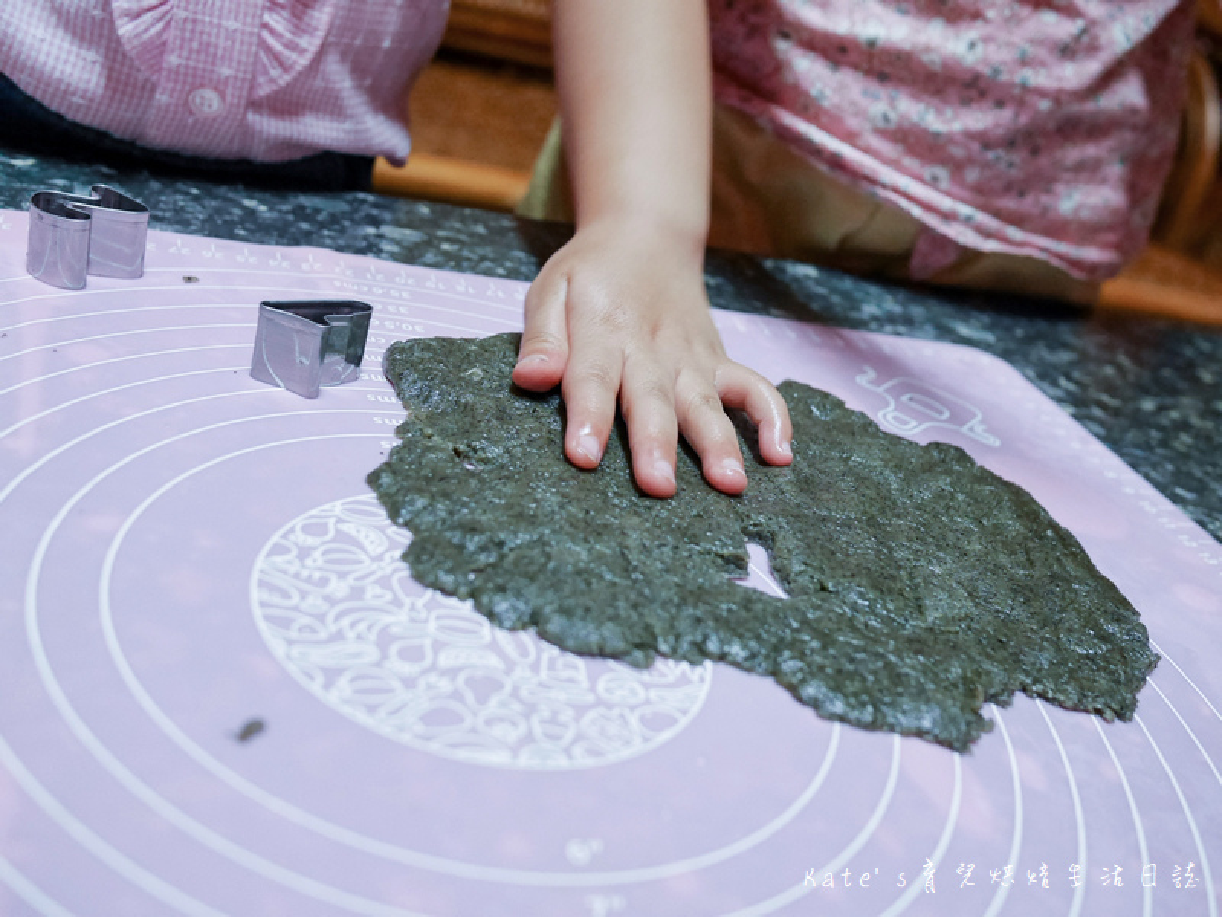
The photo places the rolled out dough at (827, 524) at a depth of 47.6 centimeters.
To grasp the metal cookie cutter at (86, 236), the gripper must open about 4.2 centimeters.
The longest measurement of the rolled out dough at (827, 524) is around 24.7 centimeters.
